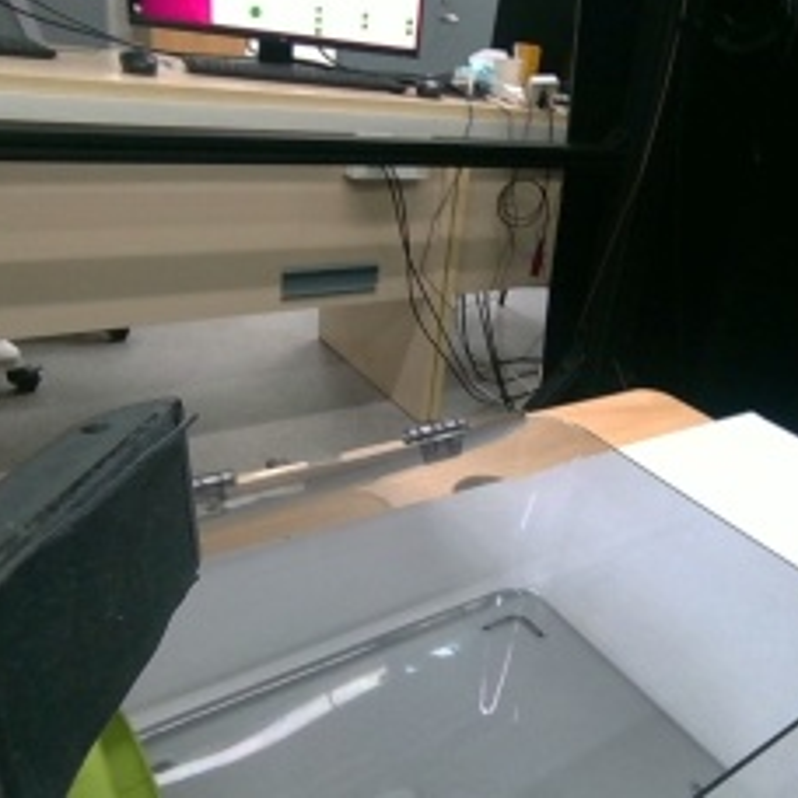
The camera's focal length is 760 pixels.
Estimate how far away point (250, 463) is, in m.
1.598
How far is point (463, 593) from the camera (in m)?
0.372
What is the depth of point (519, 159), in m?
1.259
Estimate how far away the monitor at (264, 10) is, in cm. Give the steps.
Physical size ~ 59.5 cm
Endpoints: (131, 10), (421, 10)
Apparent size = 421 - 131 = 290 px
Distance from the camera = focal length * physical size / apparent size = 760 * 59.5 / 290 = 155.9 cm
